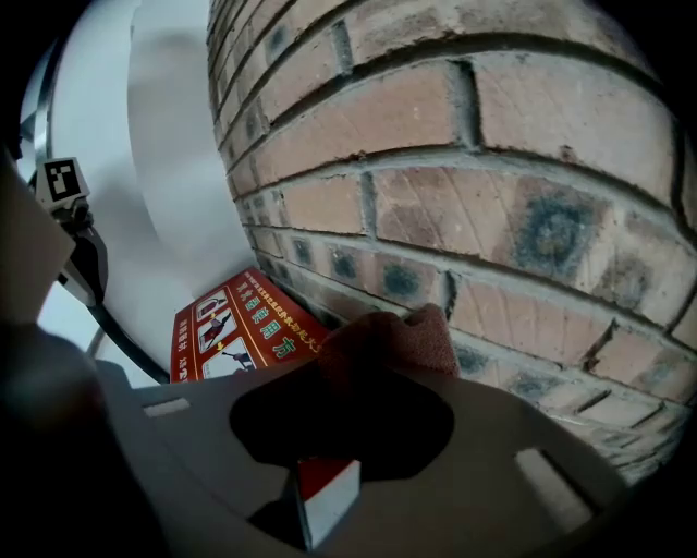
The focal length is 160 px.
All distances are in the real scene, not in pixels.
Query: Tell me the distance between the spot at [373, 186] and the spot at [430, 256].
Result: Approximately 61 mm
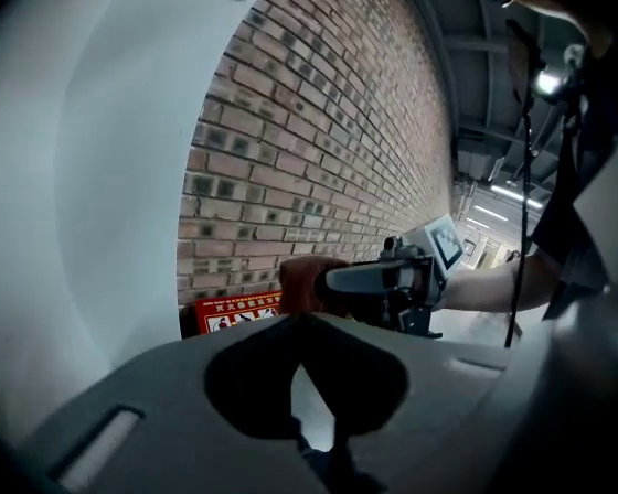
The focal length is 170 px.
Query: Tell me the distance between the spot at [364, 93] and the spot at [188, 137].
Result: Approximately 744 mm
